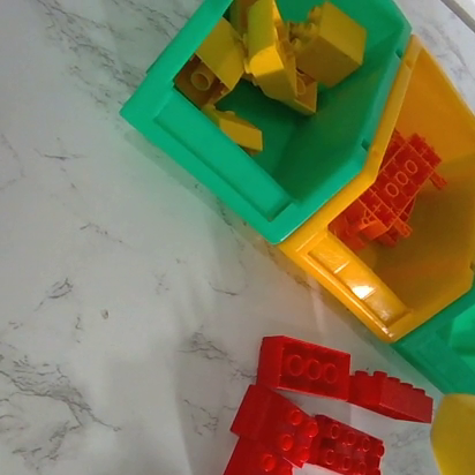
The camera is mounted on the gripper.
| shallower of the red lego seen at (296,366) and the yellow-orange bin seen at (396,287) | red lego |
